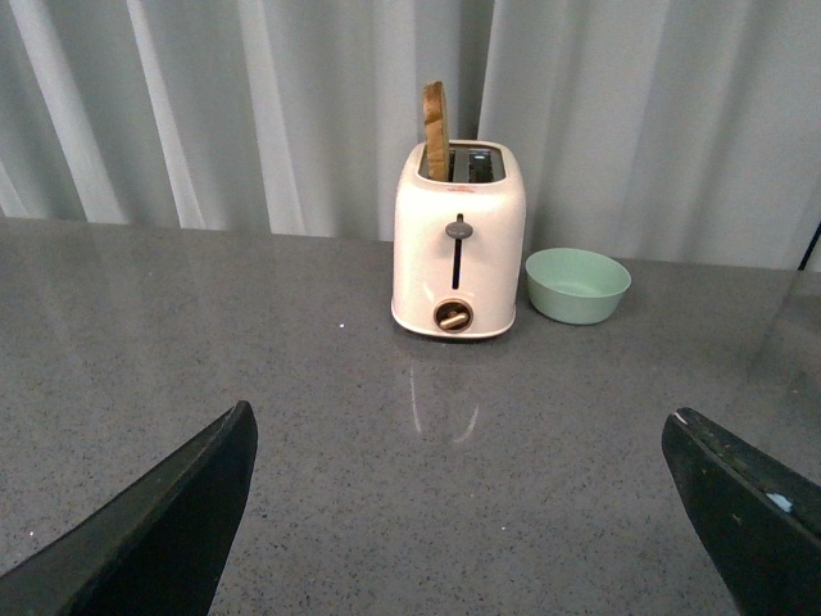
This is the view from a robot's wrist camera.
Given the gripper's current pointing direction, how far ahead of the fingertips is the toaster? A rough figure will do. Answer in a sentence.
The axial distance from the jaws to the toaster is 14 inches.
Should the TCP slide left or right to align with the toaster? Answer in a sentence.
To line up with the toaster, the gripper must shift right.
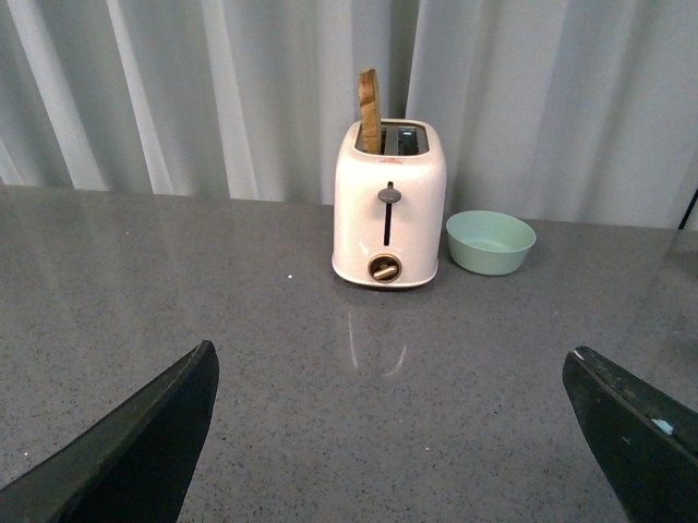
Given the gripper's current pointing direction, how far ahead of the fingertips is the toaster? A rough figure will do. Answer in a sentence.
The axial distance from the jaws to the toaster is 14 inches.
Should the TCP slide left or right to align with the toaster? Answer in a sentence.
To line up with the toaster, the gripper must shift right.
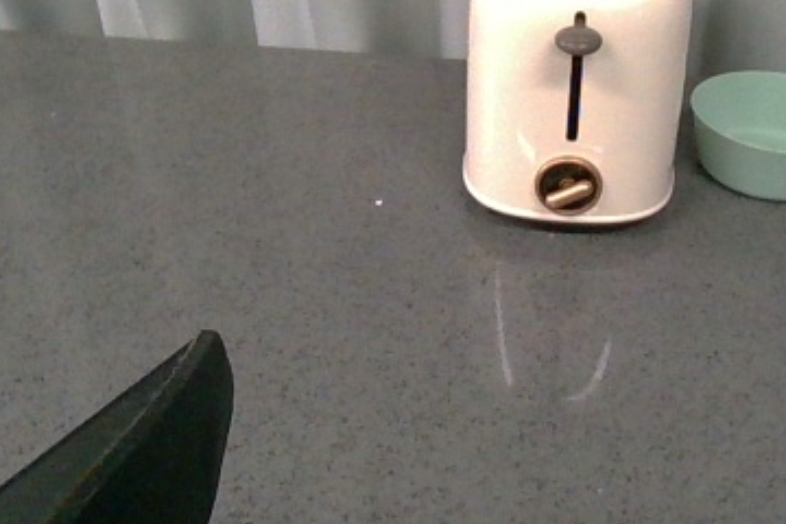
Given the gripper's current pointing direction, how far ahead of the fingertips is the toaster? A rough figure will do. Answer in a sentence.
The axial distance from the jaws to the toaster is 14 inches.
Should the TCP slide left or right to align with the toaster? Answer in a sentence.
To line up with the toaster, the gripper must shift right.
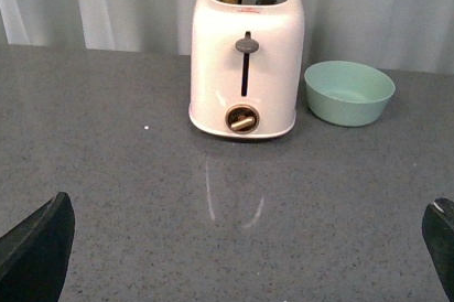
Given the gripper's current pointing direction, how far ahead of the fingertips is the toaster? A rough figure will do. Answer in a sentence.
The axial distance from the jaws to the toaster is 14 inches.
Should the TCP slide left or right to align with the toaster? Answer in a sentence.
To line up with the toaster, the gripper must shift right.
